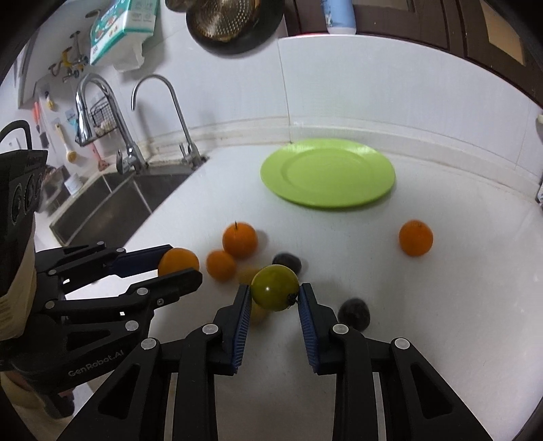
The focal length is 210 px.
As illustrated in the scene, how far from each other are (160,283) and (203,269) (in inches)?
4.80

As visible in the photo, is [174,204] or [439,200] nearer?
[439,200]

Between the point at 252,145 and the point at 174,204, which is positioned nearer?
the point at 174,204

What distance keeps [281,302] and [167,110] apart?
2.055ft

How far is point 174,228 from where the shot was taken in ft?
0.961

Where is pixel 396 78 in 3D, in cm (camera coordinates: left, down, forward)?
(-22.4, -28.5, 25.7)

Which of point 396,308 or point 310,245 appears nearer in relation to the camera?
point 396,308

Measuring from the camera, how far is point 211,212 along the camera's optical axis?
0.996 ft

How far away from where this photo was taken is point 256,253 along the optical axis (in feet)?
0.770

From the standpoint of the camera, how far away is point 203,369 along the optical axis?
0.053 m

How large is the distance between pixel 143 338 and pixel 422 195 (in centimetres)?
35.8

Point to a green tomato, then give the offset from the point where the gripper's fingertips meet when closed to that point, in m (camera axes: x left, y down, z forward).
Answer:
[275,287], offset (0.001, -0.008, -0.021)

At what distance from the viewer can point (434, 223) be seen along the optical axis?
221 millimetres

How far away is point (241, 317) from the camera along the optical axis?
84 mm

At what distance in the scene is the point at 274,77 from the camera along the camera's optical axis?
345 mm

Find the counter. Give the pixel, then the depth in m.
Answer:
[441,322], 0.138 m

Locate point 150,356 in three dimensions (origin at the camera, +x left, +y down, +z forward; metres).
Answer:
(0.043, 0.043, 0.054)

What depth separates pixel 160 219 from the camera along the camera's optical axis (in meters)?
0.317

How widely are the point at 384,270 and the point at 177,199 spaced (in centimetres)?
34.6
